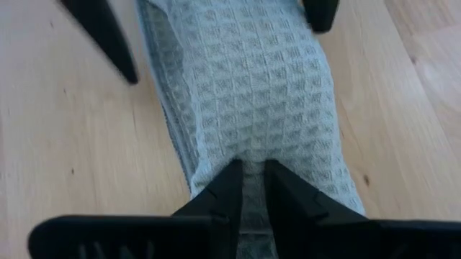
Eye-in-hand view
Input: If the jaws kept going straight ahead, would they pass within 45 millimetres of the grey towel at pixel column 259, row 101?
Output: Yes
